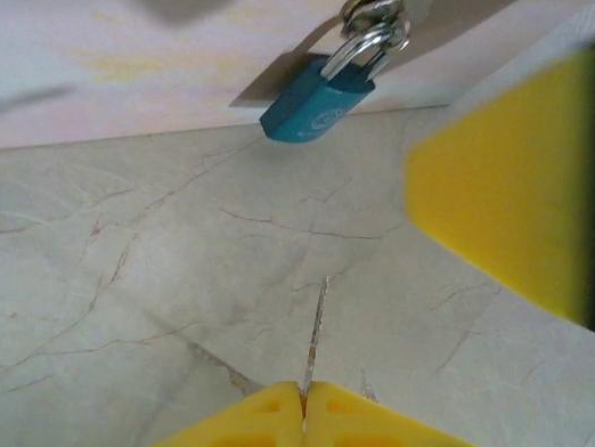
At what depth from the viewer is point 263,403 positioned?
8.0 centimetres

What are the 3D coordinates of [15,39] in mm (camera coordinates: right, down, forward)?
(-45, -30, 73)

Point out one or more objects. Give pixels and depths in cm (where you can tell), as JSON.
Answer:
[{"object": "thin key", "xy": [316, 335]}, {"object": "padlock", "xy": [314, 104], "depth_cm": 11.8}]

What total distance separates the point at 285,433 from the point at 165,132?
0.091m

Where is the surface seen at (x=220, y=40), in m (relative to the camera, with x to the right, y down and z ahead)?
(-0.016, -0.038, 0.095)

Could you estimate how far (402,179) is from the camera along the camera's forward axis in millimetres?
179

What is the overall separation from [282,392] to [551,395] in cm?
15.0

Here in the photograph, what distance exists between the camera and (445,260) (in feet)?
0.572

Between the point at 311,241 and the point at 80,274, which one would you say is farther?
the point at 311,241

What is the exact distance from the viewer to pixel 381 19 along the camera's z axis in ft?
0.343

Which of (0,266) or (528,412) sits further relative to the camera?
(528,412)

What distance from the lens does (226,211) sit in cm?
13.0

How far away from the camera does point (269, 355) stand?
0.120m

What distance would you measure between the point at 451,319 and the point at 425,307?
0.045 ft

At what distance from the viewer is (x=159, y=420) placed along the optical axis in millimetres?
99

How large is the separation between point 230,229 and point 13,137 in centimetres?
5.7

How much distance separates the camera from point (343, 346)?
13.4cm

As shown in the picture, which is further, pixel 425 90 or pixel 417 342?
pixel 425 90
